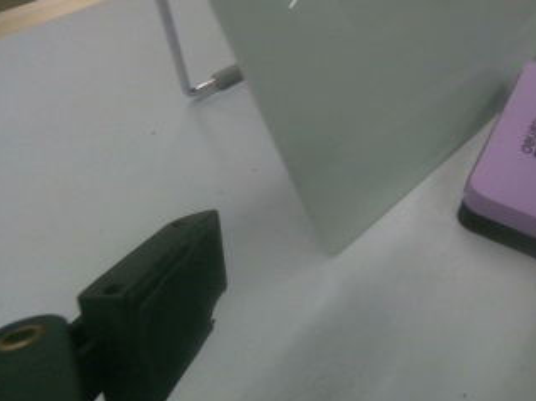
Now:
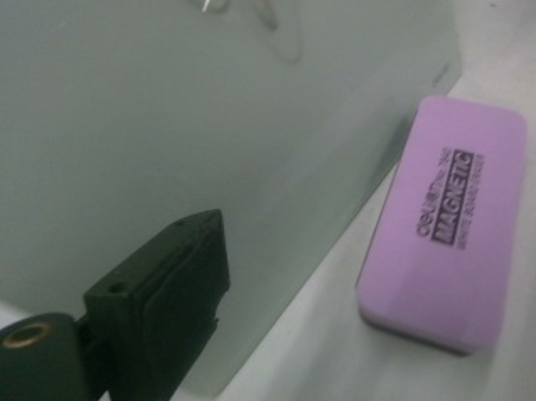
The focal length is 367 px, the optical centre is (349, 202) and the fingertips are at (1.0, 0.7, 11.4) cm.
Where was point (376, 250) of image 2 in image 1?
[487, 157]
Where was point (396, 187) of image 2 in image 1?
[504, 119]
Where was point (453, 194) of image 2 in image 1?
out of view
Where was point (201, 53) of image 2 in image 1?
out of view
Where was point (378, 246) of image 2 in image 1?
[488, 155]
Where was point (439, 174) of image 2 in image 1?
out of view
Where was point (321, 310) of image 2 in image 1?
[424, 211]
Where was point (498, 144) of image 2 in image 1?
out of view
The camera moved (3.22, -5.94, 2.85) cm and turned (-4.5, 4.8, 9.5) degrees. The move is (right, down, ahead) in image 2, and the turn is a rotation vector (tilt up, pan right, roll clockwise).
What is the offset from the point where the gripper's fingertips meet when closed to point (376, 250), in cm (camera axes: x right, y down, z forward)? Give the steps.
Same point in image 1: (487, 157)
Lens distortion: small
Without the rotation = (487, 157) rotated by (4.5, -4.8, -9.5) degrees = (443, 110)
Shift in y = 110 - 250 = -140 px
Pixels from centre = 110 - 202 = -92 px
Depth = (focal length × move down - pixels from centre × move ahead) / shift = (367 × (-5.94) - (-92) × 2.85) / (-140) = (-2179.98 - (-262.2)) / (-140) = -1917.78 / (-140) = 13.7 cm
Right of the camera = (x - centre x) × depth / focal length = (376 - 349) × 13.7 / 367 = 1.0 cm
Down from the camera = (y - centre y) × depth / focal length = (250 - 202) × 13.7 / 367 = 1.8 cm
From the fingertips = (right, down, depth) - fingertips = (1.0, 1.8, 13.7) - (1.0, 0.7, 11.4) = (0.0, 1.1, 2.3) cm
If I closed now, would that point be between the fingertips? no
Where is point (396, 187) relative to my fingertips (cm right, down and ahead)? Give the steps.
Same point in image 1: (504, 119)
Lens distortion: small
Without the rotation = (504, 119) rotated by (4.5, -4.8, -9.5) degrees = (454, 69)
Shift in y = 69 - 187 = -118 px
Pixels from centre = 69 - 202 = -133 px
Depth = (focal length × move down - pixels from centre × move ahead) / shift = (367 × (-5.94) - (-133) × 2.85) / (-118) = (-2179.98 - (-379.05)) / (-118) = -1800.93 / (-118) = 15.3 cm
Right of the camera = (x - centre x) × depth / focal length = (396 - 349) × 15.3 / 367 = 2.0 cm
Down from the camera = (y - centre y) × depth / focal length = (187 - 202) × 15.3 / 367 = -0.6 cm
From the fingertips = (right, down, depth) - fingertips = (2.0, -0.6, 15.3) - (1.0, 0.7, 11.4) = (1.0, -1.3, 3.9) cm
If I closed now, would that point be between the fingertips? no
